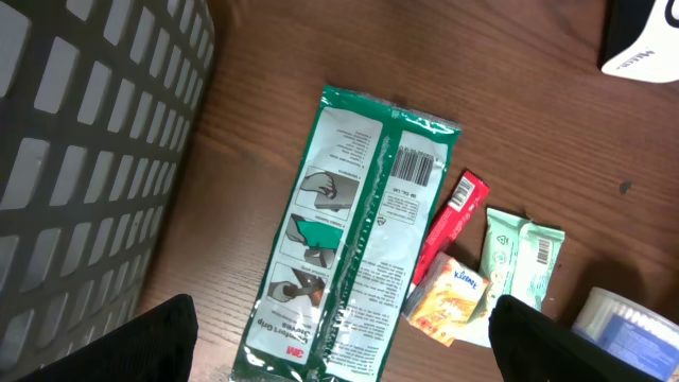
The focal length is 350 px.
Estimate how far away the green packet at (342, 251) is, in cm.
32.8
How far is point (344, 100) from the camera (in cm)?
33.1
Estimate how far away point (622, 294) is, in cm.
36.5
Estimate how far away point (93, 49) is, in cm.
13.4
